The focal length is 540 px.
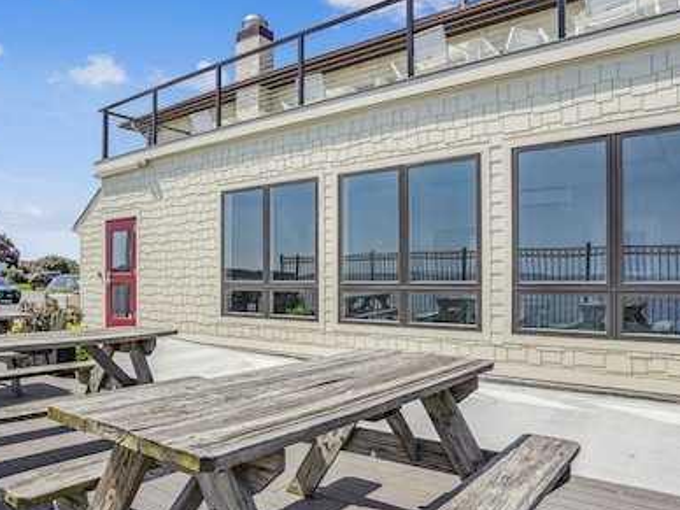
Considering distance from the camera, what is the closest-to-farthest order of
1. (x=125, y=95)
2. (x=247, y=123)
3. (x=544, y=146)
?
(x=544, y=146), (x=247, y=123), (x=125, y=95)

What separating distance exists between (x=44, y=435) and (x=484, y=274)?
4490 millimetres

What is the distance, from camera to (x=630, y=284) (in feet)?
17.5

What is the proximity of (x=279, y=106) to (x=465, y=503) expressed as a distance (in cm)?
1012

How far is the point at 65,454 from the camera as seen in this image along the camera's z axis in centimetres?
359

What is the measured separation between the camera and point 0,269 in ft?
136

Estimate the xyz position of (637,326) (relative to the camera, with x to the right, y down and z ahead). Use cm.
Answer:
(259, 65, 528)

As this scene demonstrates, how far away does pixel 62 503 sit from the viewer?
2033 mm

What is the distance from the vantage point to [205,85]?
898 centimetres

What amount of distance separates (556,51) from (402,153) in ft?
5.92

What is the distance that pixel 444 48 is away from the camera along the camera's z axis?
27.6ft

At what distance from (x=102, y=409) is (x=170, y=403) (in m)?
0.26

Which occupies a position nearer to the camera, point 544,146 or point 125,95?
point 544,146

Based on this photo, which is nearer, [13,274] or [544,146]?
[544,146]

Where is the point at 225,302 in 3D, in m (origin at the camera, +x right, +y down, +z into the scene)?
(-1.76, 0.72, 8.05)

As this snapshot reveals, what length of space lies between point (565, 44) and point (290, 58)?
17.9ft

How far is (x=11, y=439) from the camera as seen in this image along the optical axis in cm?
388

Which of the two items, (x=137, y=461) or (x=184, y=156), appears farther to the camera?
(x=184, y=156)

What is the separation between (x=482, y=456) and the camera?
2.87m

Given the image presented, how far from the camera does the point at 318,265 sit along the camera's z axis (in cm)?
714

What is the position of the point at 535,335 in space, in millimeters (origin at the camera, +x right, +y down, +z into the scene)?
(1882, 807, 5701)

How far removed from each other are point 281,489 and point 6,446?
2210 mm

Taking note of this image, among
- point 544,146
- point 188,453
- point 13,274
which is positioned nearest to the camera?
point 188,453
